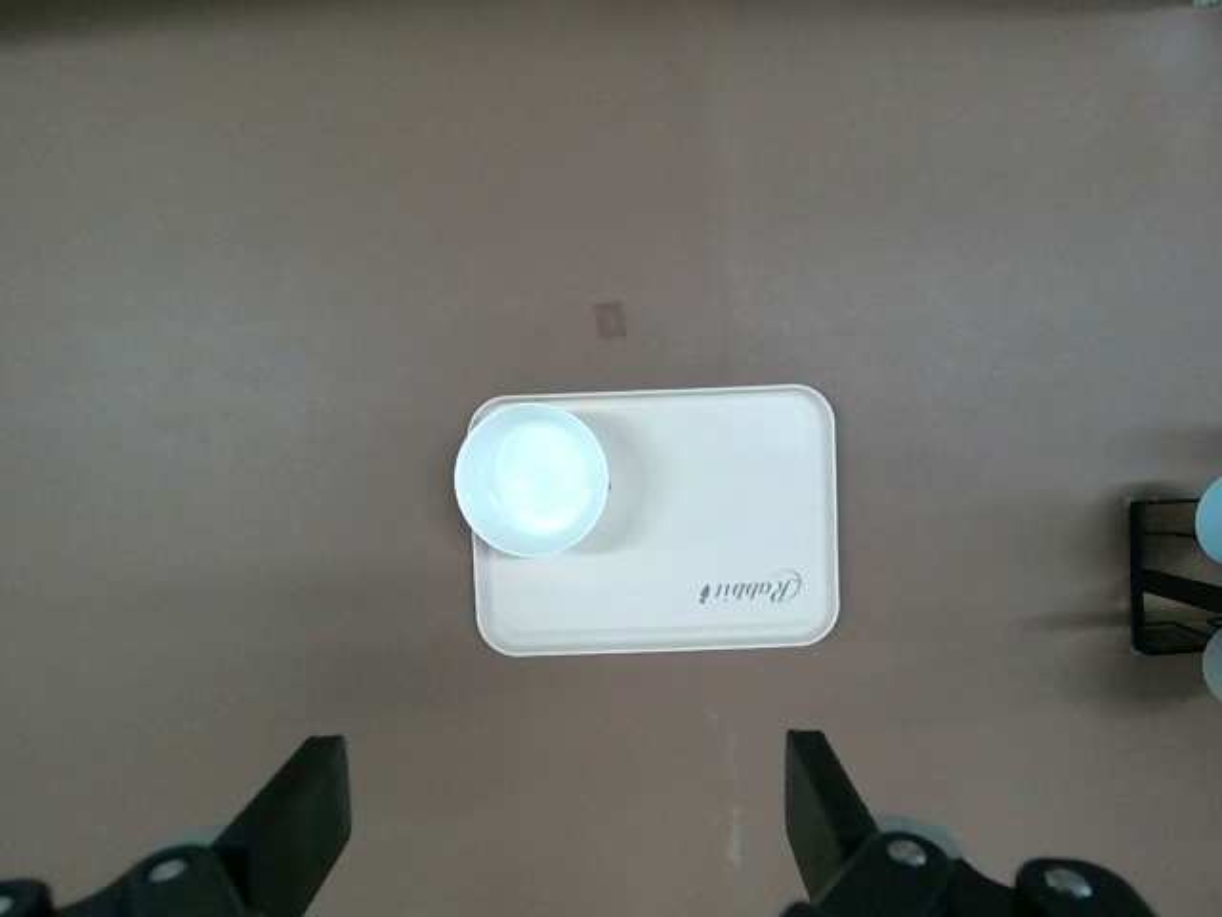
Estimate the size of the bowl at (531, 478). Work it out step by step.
Actual span ≈ 12.0 cm
Edges: (455, 480), (608, 480)
Apparent span = 608 − 455 = 153 px
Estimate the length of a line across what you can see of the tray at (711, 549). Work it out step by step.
Actual span ≈ 21.9 cm
Edges: (649, 392), (660, 650)
Apparent span = √((660 − 649)² + (650 − 392)²) = 258 px
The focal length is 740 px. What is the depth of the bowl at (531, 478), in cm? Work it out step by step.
Distance = focal length × actual span / apparent span = 740 × 12.0 / 153 = 58.0 cm
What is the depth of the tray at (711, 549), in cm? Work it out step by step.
Distance = focal length × actual span / apparent span = 740 × 21.9 / 258 = 62.8 cm
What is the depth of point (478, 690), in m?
0.635
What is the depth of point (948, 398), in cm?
62.0
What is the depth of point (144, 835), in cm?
64.3
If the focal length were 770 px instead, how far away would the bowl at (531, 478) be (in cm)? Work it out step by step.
Distance = focal length × actual span / apparent span = 770 × 12.0 / 153 = 60.4 cm
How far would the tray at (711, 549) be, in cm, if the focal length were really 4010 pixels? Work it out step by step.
Distance = focal length × actual span / apparent span = 4010 × 21.9 / 258 = 340.4 cm
